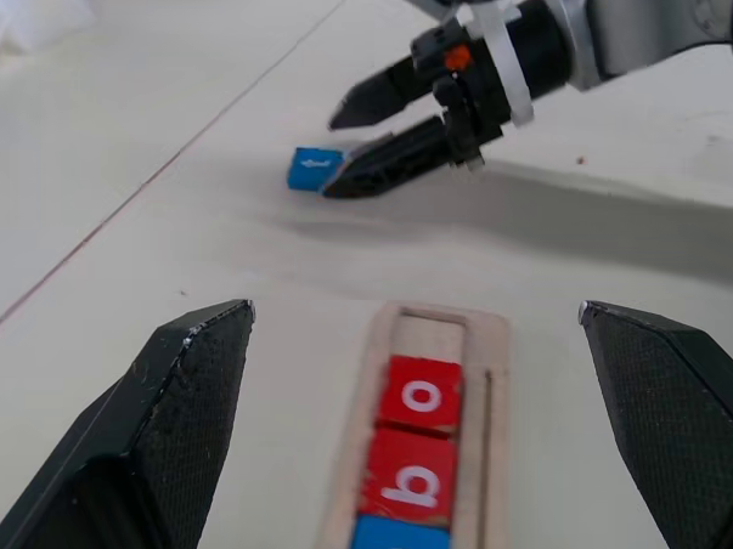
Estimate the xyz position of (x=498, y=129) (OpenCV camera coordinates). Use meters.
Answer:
(0.067, -0.074, 0.243)

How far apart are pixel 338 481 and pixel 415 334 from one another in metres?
0.074

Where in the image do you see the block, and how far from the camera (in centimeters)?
[315,167], 29.1 centimeters

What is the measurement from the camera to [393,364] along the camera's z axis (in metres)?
0.201

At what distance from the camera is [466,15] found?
24.0 centimetres

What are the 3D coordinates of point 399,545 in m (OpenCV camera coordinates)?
(0.011, 0.088, 0.153)

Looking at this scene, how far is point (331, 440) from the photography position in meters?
0.189

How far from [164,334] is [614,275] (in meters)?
0.239

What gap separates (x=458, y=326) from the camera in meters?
0.225

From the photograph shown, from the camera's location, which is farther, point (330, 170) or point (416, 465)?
point (330, 170)

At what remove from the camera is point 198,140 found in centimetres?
33.1

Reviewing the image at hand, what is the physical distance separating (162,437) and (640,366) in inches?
2.98

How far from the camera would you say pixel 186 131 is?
33.8 cm

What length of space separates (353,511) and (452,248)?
0.145 m

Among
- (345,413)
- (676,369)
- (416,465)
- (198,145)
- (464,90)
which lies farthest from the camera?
(198,145)

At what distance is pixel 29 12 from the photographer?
0.407 meters

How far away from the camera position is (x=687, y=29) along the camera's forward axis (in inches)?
8.32

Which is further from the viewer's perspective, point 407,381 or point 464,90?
point 464,90
